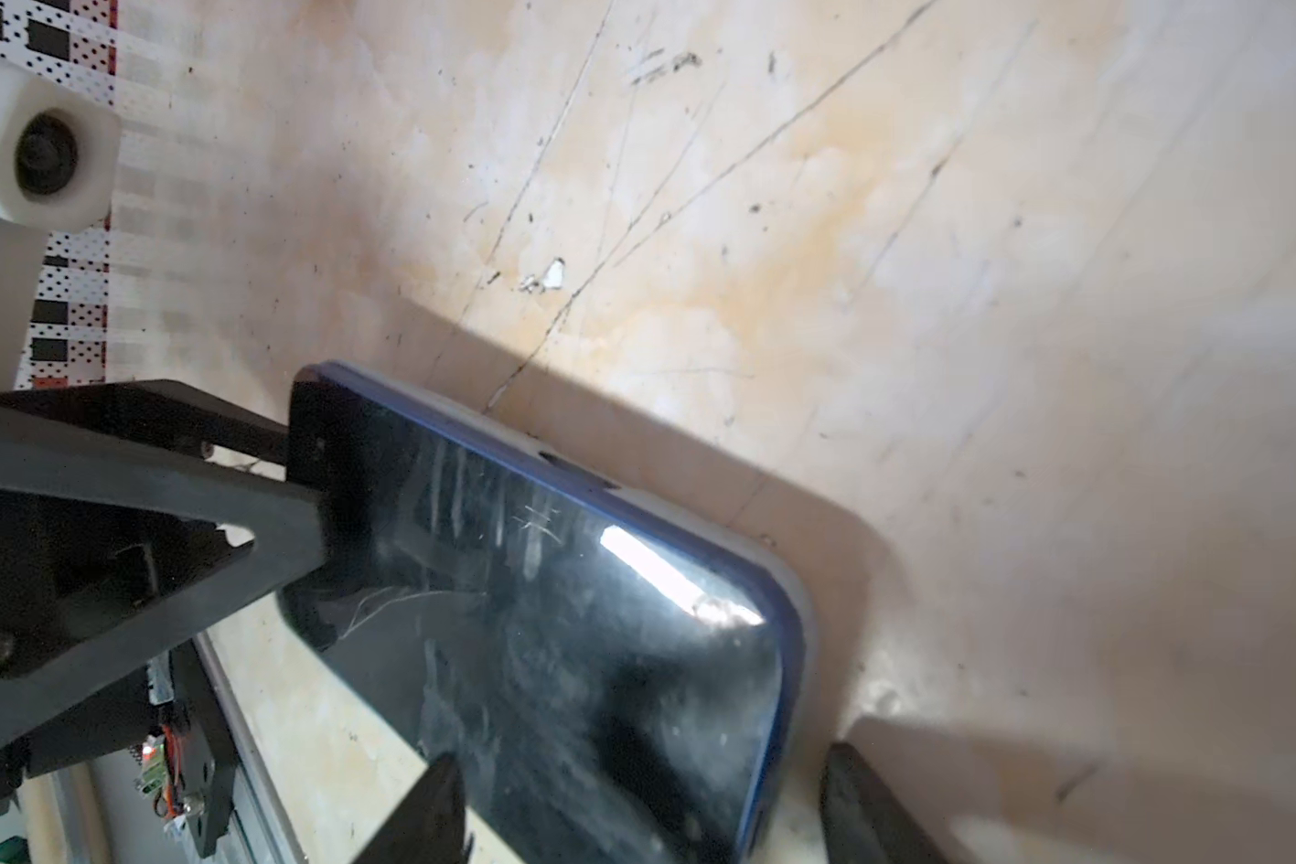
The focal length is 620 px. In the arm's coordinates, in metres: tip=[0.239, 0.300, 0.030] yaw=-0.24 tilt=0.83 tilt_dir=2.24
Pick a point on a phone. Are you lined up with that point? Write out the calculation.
Phone: at (557, 648)
Where the gripper would land if lowered vertically: (650, 783)
Gap right in the picture ≈ -0.019 m
Gap up in the picture ≈ 0.017 m
Picture right, in the arm's axes = (cos(yaw), sin(yaw)) = (cos(-0.24), sin(-0.24)) = (0.971, -0.238)
Picture up, in the arm's axes = (-sin(yaw), cos(yaw)) = (0.238, 0.971)
Move = gap right * picture right + gap up * picture up = -0.019 * (0.971, -0.238) + 0.017 * (0.238, 0.971) = (-0.014, 0.021) m
Target = tip + move = (0.239, 0.300) + (-0.014, 0.021) = (0.225, 0.321) m
Distance to move = sqrt((-0.014)^2 + 0.021^2) = 0.025 m
Lined up (within 0.02 m)? 0.025 >= 0.02, so no
